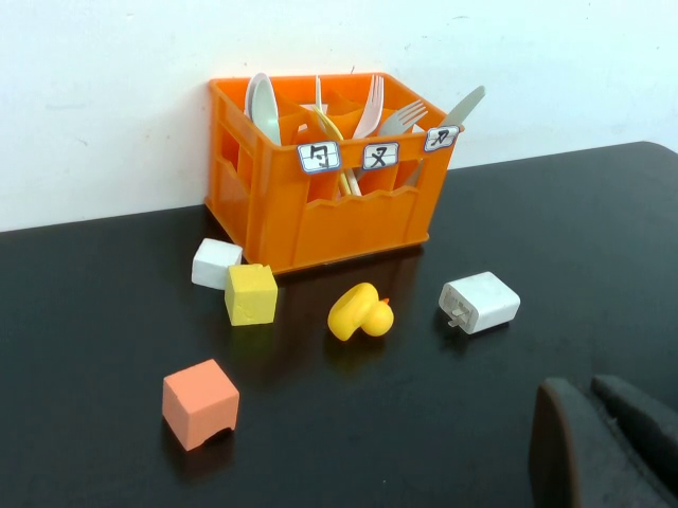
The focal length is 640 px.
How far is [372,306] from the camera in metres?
0.525

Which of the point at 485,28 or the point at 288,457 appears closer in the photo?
the point at 288,457

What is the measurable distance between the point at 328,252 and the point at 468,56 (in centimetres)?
31.3

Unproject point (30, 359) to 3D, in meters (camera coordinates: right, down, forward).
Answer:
(-0.218, 0.068, 0.461)

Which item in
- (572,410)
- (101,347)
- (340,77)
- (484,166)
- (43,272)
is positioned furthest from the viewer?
(484,166)

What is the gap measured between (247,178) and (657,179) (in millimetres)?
633

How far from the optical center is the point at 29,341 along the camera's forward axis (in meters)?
0.474

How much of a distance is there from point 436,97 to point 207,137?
0.286 meters

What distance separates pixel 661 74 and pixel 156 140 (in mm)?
769

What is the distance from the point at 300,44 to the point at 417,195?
0.604 feet

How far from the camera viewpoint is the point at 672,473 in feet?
0.284

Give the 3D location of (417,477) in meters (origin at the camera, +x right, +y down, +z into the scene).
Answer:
(0.056, 0.145, 0.434)

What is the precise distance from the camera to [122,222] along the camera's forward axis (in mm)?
614

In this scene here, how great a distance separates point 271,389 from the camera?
0.476 m

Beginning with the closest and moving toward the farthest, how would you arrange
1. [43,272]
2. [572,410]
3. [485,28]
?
[572,410] → [43,272] → [485,28]

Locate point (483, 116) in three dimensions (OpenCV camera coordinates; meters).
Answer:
(0.189, -0.188, 0.819)

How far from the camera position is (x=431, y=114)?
24.63 inches

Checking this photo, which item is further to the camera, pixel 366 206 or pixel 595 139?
pixel 595 139

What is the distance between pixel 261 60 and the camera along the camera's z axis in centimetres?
60.7

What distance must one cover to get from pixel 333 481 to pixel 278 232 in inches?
8.69

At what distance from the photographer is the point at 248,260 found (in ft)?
1.918

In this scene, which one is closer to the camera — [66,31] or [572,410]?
[572,410]

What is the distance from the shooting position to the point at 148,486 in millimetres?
395
